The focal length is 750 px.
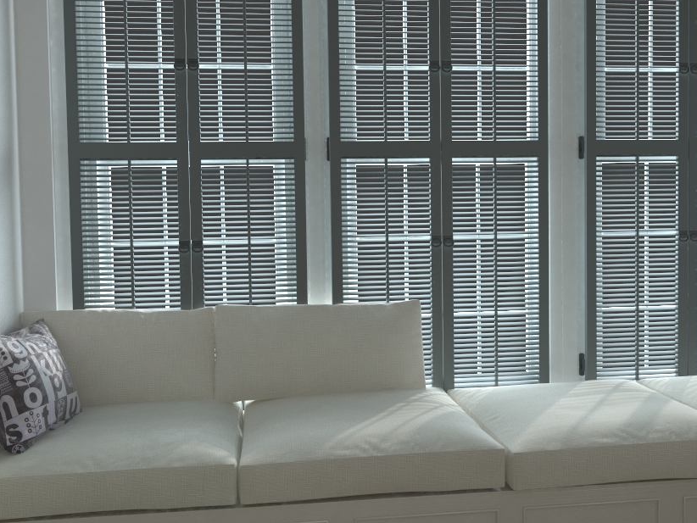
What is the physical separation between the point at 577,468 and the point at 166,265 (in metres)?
1.59

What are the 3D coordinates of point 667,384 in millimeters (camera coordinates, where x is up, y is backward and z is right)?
(-475, -2917, 1234)

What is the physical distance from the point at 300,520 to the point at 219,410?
0.57 metres

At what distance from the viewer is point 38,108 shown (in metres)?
2.73

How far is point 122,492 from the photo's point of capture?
2.09 metres

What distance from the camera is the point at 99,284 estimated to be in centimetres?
278

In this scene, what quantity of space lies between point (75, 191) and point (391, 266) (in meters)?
1.20

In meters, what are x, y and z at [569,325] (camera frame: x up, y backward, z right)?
(-0.26, -3.06, 0.90)

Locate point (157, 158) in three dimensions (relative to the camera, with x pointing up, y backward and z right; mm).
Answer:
(382, -2767, -705)

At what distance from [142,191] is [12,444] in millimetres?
1007

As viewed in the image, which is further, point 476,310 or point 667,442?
point 476,310

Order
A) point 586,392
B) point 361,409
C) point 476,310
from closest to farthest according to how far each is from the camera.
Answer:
point 361,409 < point 586,392 < point 476,310

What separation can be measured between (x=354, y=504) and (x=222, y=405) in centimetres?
70

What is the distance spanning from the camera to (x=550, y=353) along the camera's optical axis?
3065mm

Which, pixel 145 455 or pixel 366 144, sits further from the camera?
pixel 366 144

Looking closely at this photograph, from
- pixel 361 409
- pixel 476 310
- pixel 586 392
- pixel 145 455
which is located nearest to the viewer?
pixel 145 455

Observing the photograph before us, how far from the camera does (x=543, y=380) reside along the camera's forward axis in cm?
301

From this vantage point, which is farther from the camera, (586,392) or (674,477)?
(586,392)

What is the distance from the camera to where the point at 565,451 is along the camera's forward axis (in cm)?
221

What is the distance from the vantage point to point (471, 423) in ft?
7.96

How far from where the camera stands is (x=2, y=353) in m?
2.24

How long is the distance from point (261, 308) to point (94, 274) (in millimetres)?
625

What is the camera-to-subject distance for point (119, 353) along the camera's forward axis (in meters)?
2.67
